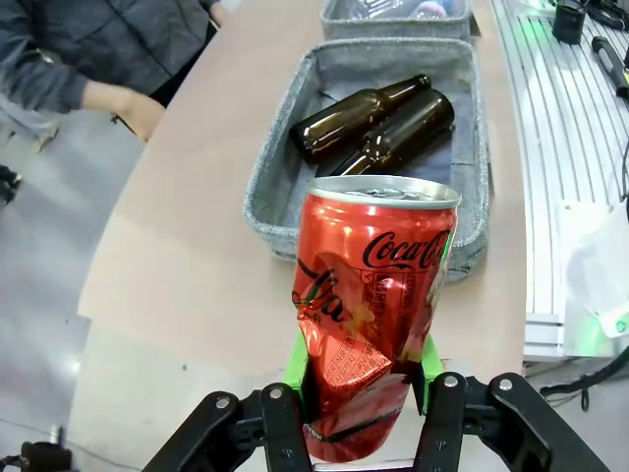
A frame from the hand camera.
### Quick one: depth of the dented red can at (x=372, y=306)? Use a full sentence.
The z-distance from the camera to the dented red can at (x=372, y=306) is 102mm.

### Does pixel (x=465, y=350) sit beyond the 500mm mark from the camera? True or false?
False

### Verify: pixel (x=467, y=179) has smaller depth from the camera than pixel (x=486, y=38). True or false?
True

### ok so pixel (x=312, y=55) and pixel (x=316, y=219), which one is further away from the camera in this shot
Use a full sentence.
Between pixel (x=312, y=55) and pixel (x=316, y=219), the greater distance from the camera belongs to pixel (x=312, y=55).

### What's the spatial distance between pixel (x=272, y=430) and the dented red can at (x=372, y=306)? Use a full sentence.
The distance separating pixel (x=272, y=430) and the dented red can at (x=372, y=306) is roughly 46mm.

### Tell me the distance from the camera to pixel (x=272, y=430). Tell me briefly.
Pixel (x=272, y=430) is at a depth of 88mm.

### Could you tell me how far apart pixel (x=316, y=219) and pixel (x=486, y=38) really are? Tell me briefly.
Taking depth into account, pixel (x=316, y=219) and pixel (x=486, y=38) are 576mm apart.

